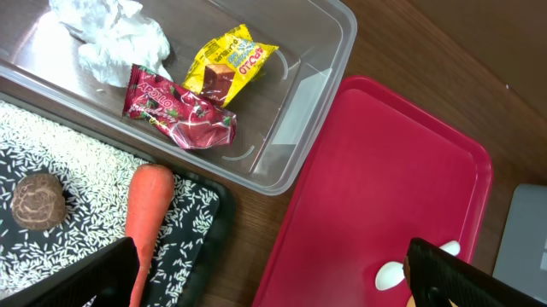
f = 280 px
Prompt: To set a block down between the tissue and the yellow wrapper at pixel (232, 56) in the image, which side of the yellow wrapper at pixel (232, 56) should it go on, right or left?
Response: left

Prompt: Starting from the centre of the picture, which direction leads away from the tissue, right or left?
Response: right

